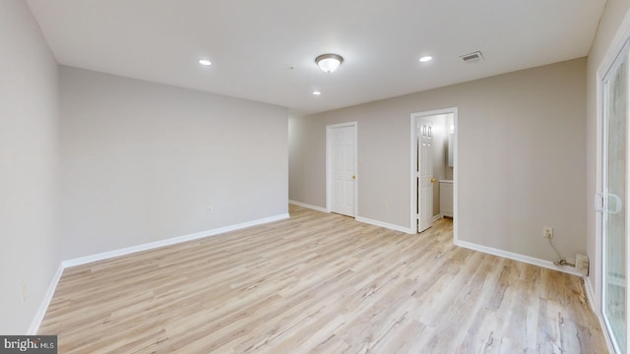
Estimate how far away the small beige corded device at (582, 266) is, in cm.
263.9
